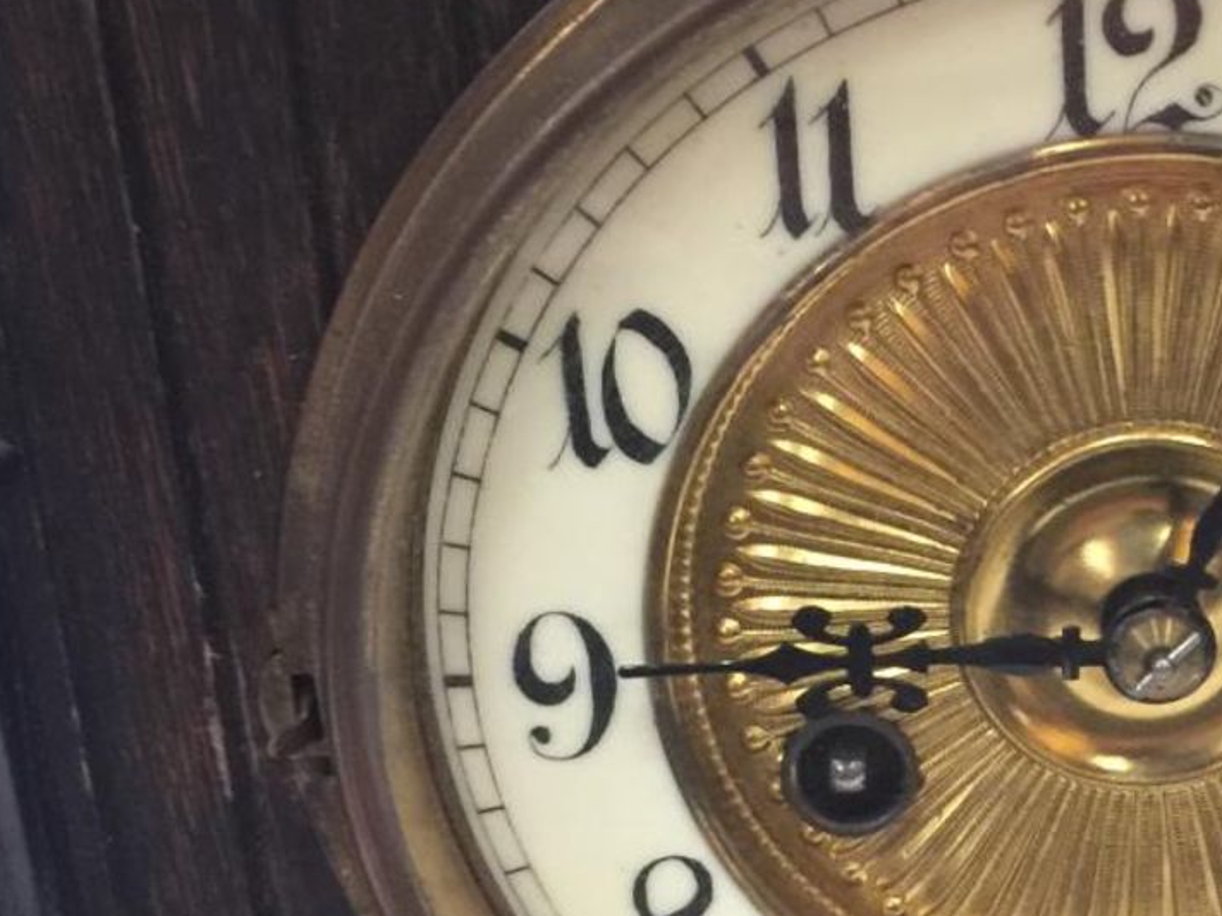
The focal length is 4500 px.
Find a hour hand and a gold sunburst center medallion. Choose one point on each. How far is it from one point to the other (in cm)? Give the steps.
Hour hand: at (885, 660), depth: about 44.5 cm
Gold sunburst center medallion: at (1087, 485), depth: about 44.3 cm
Gap across the image: about 2.6 cm
Depth gap = 44.5 - 44.3 = 0.2 cm
Distance = sqrt(gap across the image^2 + depth gap^2) = sqrt(2.6^2 + 0.2^2) = 2.6 cm
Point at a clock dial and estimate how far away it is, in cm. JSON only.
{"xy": [1138, 561], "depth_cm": 44.4}
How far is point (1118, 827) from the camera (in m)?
0.457
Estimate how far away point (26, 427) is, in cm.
43.6
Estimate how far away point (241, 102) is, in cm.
42.6
